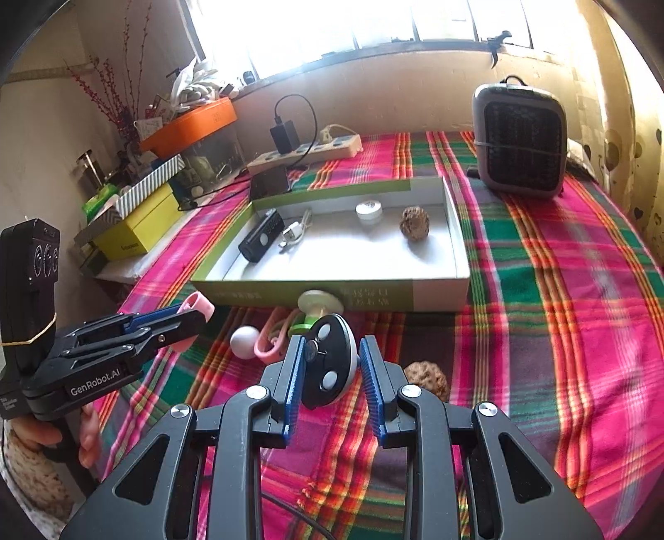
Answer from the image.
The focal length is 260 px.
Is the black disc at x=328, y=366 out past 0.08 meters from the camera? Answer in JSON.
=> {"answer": true}
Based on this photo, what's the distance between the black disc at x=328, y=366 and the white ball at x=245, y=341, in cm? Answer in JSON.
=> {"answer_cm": 9.0}
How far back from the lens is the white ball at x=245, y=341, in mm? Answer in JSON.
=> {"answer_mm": 175}
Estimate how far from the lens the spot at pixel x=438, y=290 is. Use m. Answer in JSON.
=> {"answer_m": 0.155}
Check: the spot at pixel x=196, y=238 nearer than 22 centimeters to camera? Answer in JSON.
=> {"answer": false}
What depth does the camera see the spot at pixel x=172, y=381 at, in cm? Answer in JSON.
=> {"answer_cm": 19.1}
